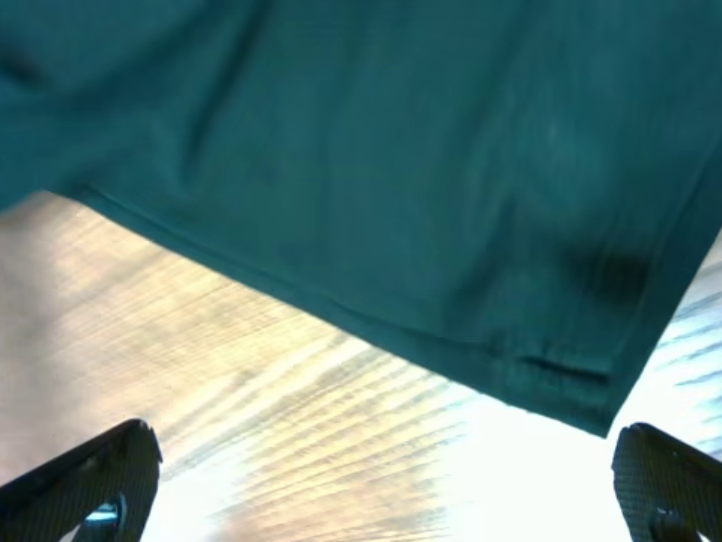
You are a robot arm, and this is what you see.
How far back from the lens is the spot at pixel (x=321, y=73)? [centimeters] Round it. Answer in JSON.

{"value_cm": 22}

I need to know: is the spot at pixel (x=367, y=101) nearer the camera than the spot at pixel (x=328, y=283) is? Answer in JSON.

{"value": true}

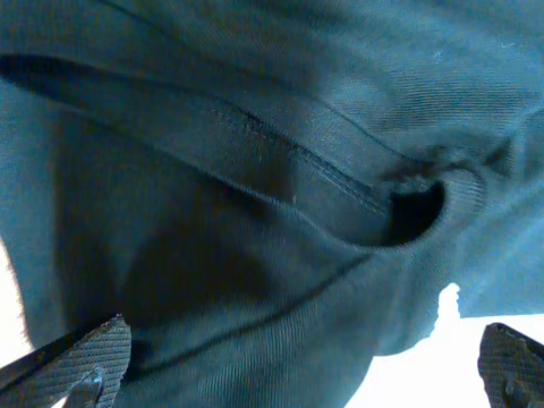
How far back from the lens is the spot at pixel (x=159, y=261)? [centimeters] Round it. Answer in JSON.

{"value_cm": 16}

I need to know: is the spot at pixel (x=93, y=31) nearer the camera than the spot at pixel (x=15, y=212) is? Answer in JSON.

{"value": true}

